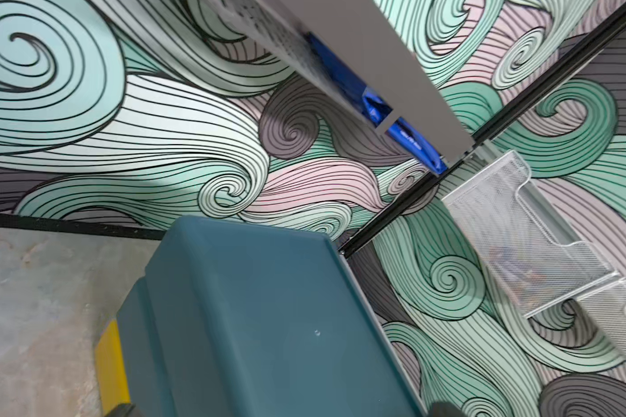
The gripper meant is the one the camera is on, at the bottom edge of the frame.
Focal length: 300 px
How far ahead of the fingertips, along the approach axis, is the yellow strip at (109, 350) in mm? 164
The gripper must shift which way to line up with the yellow strip at (109, 350), left or right? left
